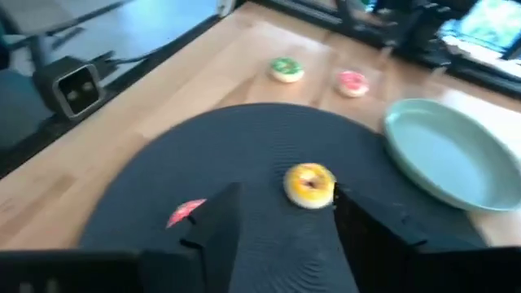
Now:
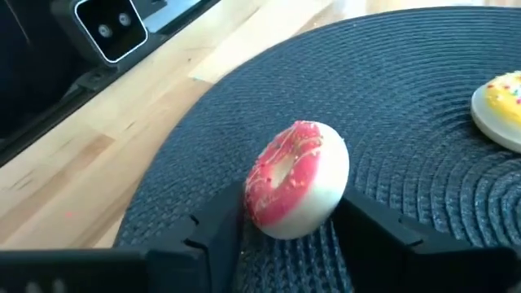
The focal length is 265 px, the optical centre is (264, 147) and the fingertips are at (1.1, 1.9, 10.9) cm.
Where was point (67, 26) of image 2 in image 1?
[45, 91]
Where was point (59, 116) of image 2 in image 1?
[28, 152]
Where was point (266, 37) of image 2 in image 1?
[193, 105]
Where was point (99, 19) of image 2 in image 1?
[71, 87]
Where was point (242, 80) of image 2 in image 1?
[167, 141]
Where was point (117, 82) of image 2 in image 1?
[75, 130]
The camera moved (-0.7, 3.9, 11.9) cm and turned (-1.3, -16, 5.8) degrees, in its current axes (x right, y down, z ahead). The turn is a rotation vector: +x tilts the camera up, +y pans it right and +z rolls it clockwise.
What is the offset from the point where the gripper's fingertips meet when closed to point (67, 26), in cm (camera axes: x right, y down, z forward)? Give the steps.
In image 1: (45, 91)
Lens distortion: small
Without the rotation = (45, 91) rotated by (1.3, 16, -5.8) degrees = (144, 110)
Parallax in y = 110 - 26 = 84 px
Pixels from centre = 110 - 147 = -37 px
Depth = (focal length * move down - pixels from centre * move ahead) / parallax = (265 * 3.9 - (-37) * 11.9) / 84 = (1033.5 - (-440.3)) / 84 = 1473.8 / 84 = 17.5 cm
Right of the camera ≈ -13.2 cm
Down from the camera ≈ -8.1 cm
From the fingertips = (right, down, depth) - fingertips = (-13.2, -8.1, 17.5) - (1.1, 1.9, 10.9) = (-14.3, -10.0, 6.6) cm
Would closing now pinch that exact spot? no
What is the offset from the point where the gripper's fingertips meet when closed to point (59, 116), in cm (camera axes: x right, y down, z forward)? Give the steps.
In image 1: (28, 152)
Lens distortion: small
Without the rotation = (28, 152) rotated by (1.3, 16, -5.8) degrees = (138, 162)
Parallax in x = 138 - 59 = 79 px
Pixels from centre = 138 - 264 = -126 px
Depth = (focal length * move right - pixels from centre * move ahead) / parallax = (265 * (-0.7) - (-126) * 11.9) / 79 = (-185.5 - (-1499.4)) / 79 = 1313.9 / 79 = 16.6 cm
Right of the camera ≈ -13.0 cm
Down from the camera ≈ -1.9 cm
From the fingertips = (right, down, depth) - fingertips = (-13.0, -1.9, 16.6) - (1.1, 1.9, 10.9) = (-14.1, -3.8, 5.7) cm
Would closing now pinch that exact spot? no
